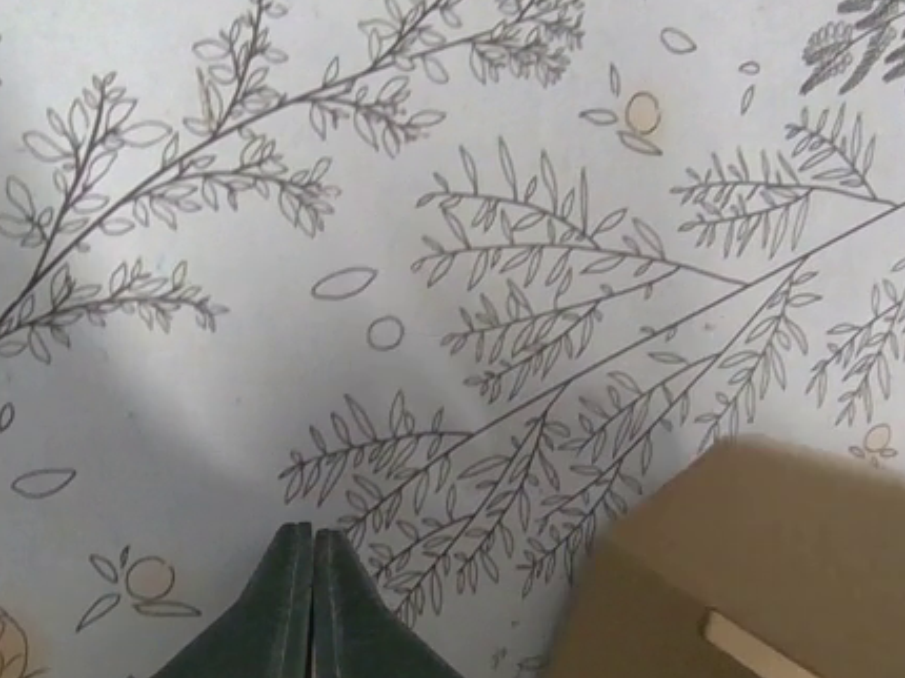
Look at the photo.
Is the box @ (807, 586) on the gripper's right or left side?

Right.

